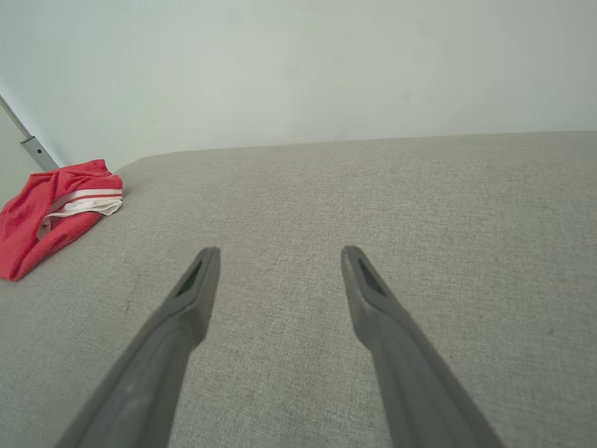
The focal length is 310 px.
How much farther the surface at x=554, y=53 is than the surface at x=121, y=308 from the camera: 5.7 in.
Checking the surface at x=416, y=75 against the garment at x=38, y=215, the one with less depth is the garment at x=38, y=215.
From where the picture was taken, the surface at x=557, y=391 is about 5.5 in away.
